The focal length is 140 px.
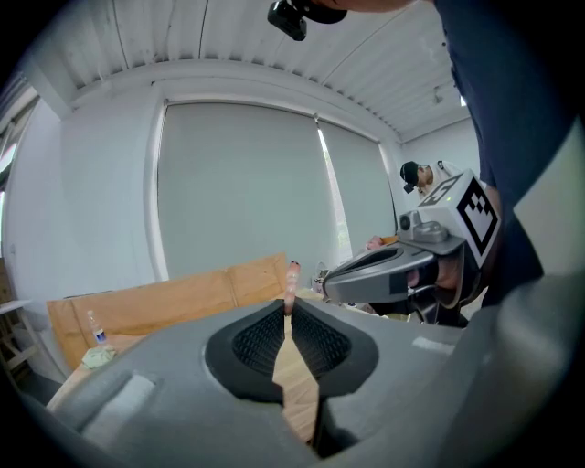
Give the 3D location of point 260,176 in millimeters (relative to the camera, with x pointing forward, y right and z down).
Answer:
(1202, -287, -515)

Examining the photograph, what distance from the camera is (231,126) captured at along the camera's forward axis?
1.101m

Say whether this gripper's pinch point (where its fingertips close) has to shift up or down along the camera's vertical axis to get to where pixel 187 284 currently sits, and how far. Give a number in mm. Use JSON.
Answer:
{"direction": "down", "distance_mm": 253}

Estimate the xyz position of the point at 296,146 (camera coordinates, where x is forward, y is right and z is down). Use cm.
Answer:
(142.3, 6.0, -98.1)

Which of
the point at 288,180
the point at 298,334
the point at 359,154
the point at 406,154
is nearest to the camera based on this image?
the point at 298,334

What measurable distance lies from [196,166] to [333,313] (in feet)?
4.375

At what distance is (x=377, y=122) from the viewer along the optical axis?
2.071 metres

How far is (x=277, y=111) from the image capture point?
1351mm

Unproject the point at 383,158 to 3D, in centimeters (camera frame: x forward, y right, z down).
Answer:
(241.2, 196.0, -158.1)

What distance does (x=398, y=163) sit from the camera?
2.339m

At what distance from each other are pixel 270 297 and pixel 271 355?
898mm

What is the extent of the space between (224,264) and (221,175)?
0.734 m

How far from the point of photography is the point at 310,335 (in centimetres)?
8.1

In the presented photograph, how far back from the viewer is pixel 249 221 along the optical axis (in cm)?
112.7

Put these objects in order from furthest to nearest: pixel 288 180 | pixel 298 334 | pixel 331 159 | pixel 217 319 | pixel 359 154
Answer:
pixel 359 154
pixel 331 159
pixel 288 180
pixel 298 334
pixel 217 319

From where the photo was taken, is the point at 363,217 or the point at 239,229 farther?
the point at 363,217

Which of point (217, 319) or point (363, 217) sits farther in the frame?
point (363, 217)

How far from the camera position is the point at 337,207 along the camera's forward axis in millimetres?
1611

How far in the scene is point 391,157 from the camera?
2321 millimetres

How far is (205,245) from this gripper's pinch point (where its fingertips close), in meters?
1.066

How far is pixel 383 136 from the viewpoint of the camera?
2.251 metres

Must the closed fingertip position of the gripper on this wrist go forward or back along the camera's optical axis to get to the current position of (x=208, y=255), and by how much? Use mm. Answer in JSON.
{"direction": "forward", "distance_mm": 841}

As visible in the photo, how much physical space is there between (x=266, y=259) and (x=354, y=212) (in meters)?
1.372

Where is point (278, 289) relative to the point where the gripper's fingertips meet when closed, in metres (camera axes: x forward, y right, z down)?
(0.822, -0.100, 0.348)

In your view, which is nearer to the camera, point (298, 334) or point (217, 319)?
point (217, 319)

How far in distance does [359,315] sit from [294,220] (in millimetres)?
1268

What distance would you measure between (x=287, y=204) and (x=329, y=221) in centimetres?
54.5
